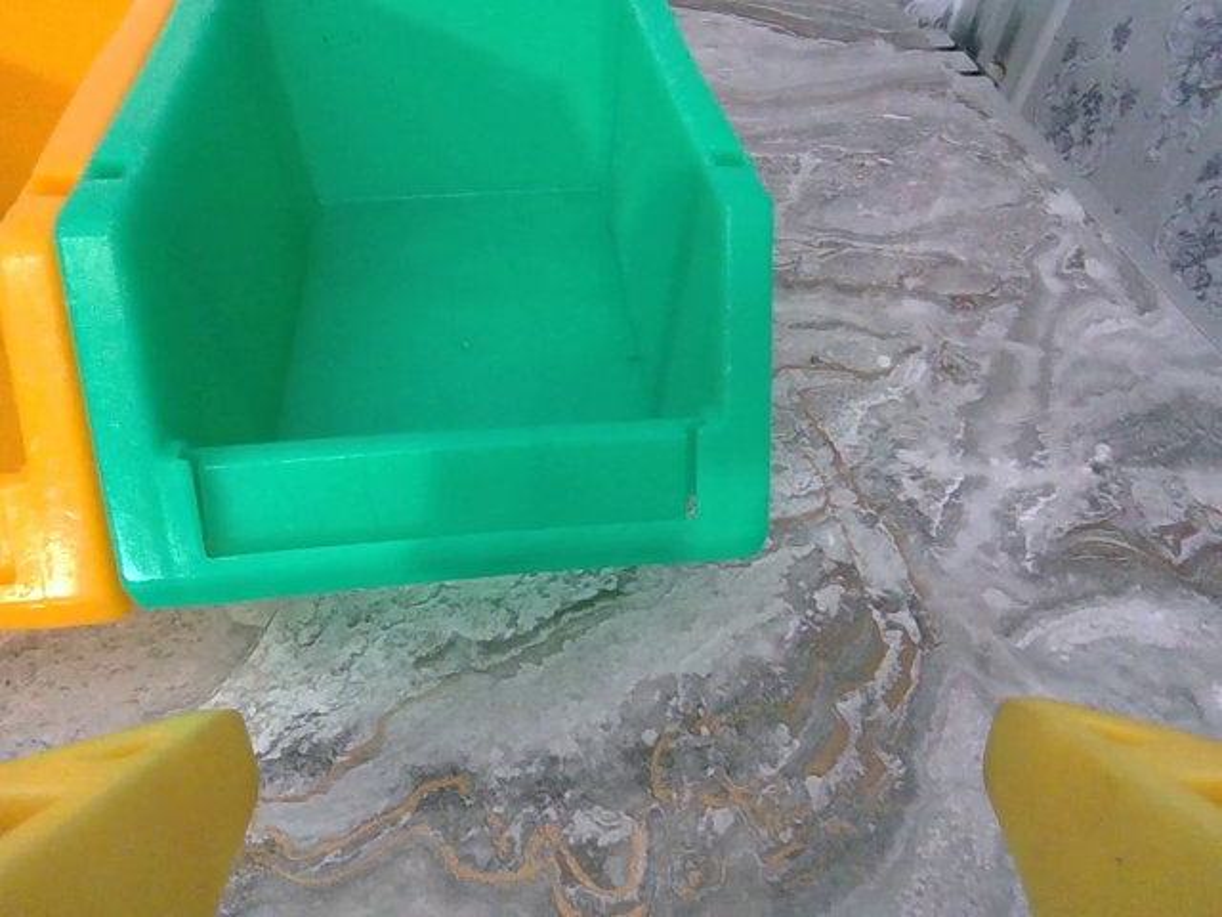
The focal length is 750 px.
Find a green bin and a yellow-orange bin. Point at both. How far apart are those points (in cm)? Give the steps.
Green bin: at (422, 287), depth: about 23.1 cm
Yellow-orange bin: at (39, 383), depth: about 12.4 cm
Offset in the image plane: about 5.5 cm
Depth offset = 23.1 - 12.4 = 10.7 cm
Total distance = sqrt(offset in the image plane^2 + depth offset^2) = sqrt(5.5^2 + 10.7^2) = 12.0 cm
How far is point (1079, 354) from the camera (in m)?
0.230
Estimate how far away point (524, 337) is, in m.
0.220
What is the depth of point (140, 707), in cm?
15.2
